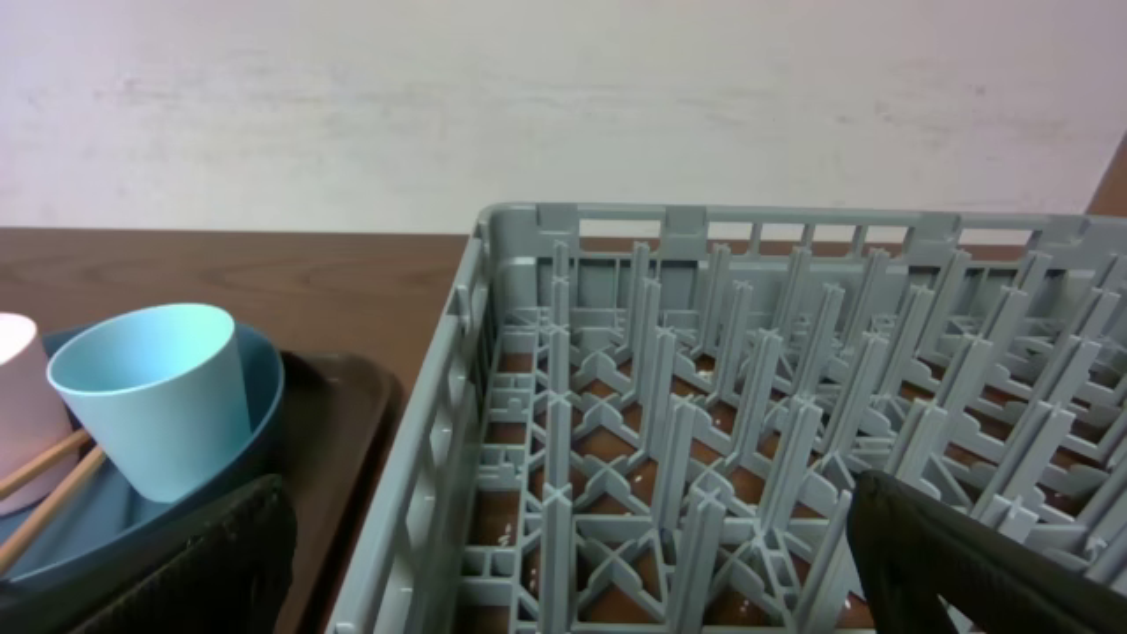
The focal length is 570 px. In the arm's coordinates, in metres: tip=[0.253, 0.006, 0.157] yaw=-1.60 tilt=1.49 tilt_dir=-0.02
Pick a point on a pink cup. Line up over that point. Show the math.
Pink cup: pixel (32, 411)
Where the gripper would land: below the image
Error right in the image ≈ -0.257 m
Error up in the image ≈ 0.149 m
Image right, in the arm's axes = (cos(yaw), sin(yaw)) = (cos(-1.60), sin(-1.60)) = (-0.029, -1.000)
Image up, in the arm's axes = (-sin(yaw), cos(yaw)) = (1.000, -0.029)
Move = error right · image right + error up · image up = -0.257 · (-0.029, -1.000) + 0.149 · (1.000, -0.029) = (0.156, 0.253) m
New position = tip + move = (0.253, 0.006) + (0.156, 0.253) = (0.409, 0.259) m
Length of the move = √(0.156² + 0.253²) = 0.297 m
Lined up before moving (within 0.02 m)? 0.297 ≥ 0.02, so no
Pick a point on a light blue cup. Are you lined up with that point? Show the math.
Light blue cup: pixel (150, 416)
Where the gripper would land: below the image
Error right in the image ≈ -0.185 m
Error up in the image ≈ 0.132 m
Image right, in the arm's axes = (cos(yaw), sin(yaw)) = (cos(-1.60), sin(-1.60)) = (-0.029, -1.000)
Image up, in the arm's axes = (-sin(yaw), cos(yaw)) = (1.000, -0.029)
Move = error right · image right + error up · image up = -0.185 · (-0.029, -1.000) + 0.132 · (1.000, -0.029) = (0.137, 0.181) m
New position = tip + move = (0.253, 0.006) + (0.137, 0.181) = (0.390, 0.187) m
Length of the move = √(0.137² + 0.181²) = 0.227 m
Lined up (within 0.02 m)? 0.227 ≥ 0.02, so no
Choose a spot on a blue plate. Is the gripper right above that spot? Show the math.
Blue plate: pixel (108, 516)
Where the gripper would land: below the image
Error right in the image ≈ -0.231 m
Error up in the image ≈ 0.132 m
Image right, in the arm's axes = (cos(yaw), sin(yaw)) = (cos(-1.60), sin(-1.60)) = (-0.029, -1.000)
Image up, in the arm's axes = (-sin(yaw), cos(yaw)) = (1.000, -0.029)
Move = error right · image right + error up · image up = -0.231 · (-0.029, -1.000) + 0.132 · (1.000, -0.029) = (0.139, 0.227) m
New position = tip + move = (0.253, 0.006) + (0.139, 0.227) = (0.392, 0.233) m
Length of the move = √(0.139² + 0.227²) = 0.266 m
Lined up (within 0.02 m)? 0.266 ≥ 0.02, so no
